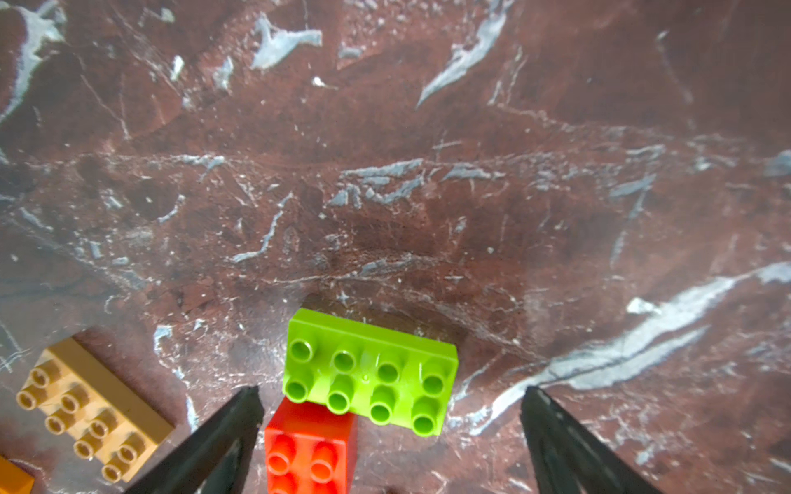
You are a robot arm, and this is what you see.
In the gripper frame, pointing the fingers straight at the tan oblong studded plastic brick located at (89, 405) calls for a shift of 5.4 inches to the left and 1.2 inches down.
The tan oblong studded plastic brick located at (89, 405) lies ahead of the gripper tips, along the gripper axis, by 0.7 inches.
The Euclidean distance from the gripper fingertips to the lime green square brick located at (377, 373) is 0.4 inches.
